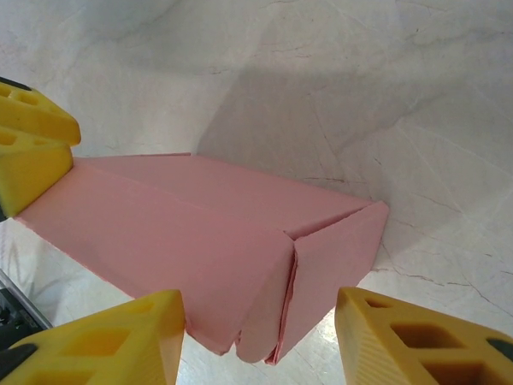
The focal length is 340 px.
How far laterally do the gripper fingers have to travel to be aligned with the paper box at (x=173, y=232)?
3.2 centimetres left
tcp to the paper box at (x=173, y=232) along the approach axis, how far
3.7 centimetres
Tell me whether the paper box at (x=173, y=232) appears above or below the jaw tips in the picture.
above
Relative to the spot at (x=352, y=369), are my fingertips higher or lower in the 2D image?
higher
